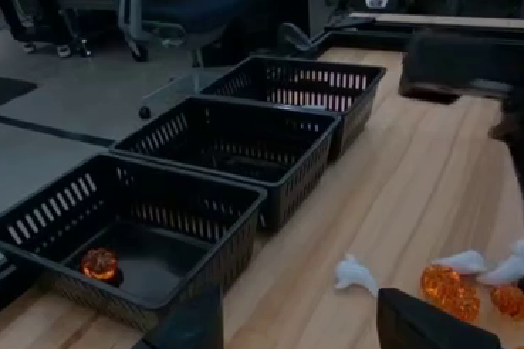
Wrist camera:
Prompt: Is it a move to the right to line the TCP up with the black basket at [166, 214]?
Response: no

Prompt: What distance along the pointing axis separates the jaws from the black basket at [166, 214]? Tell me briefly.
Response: Looks like 23.5 centimeters.

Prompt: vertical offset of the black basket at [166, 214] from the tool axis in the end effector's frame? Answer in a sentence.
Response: It's 5.1 centimeters down.

